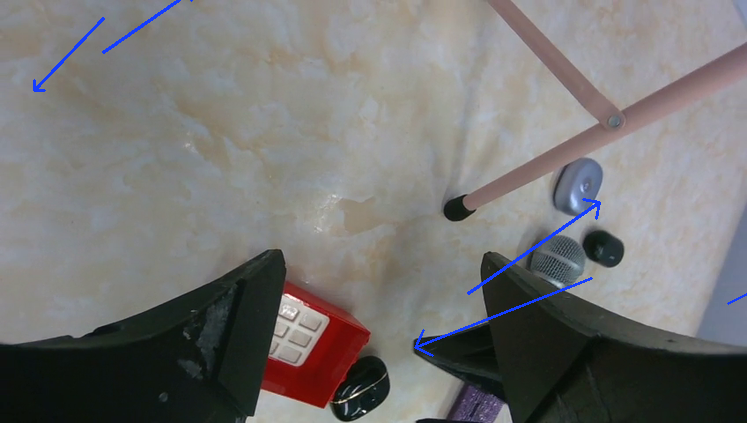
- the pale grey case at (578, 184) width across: 0.05 m
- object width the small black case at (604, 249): 0.04 m
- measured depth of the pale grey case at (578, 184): 0.39 m
